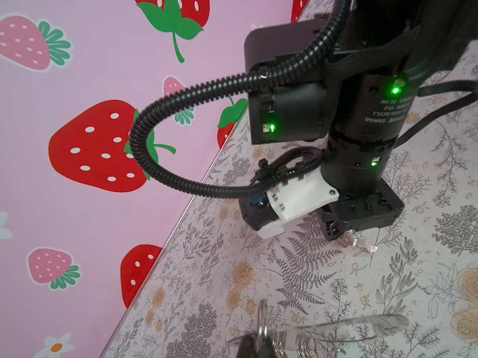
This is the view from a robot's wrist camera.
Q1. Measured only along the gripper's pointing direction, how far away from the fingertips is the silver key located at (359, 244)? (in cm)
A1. It's 21.5 cm.

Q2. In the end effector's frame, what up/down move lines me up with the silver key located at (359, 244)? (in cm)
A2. Move the gripper 10.0 cm down.

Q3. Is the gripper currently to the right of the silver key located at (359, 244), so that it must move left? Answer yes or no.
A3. no

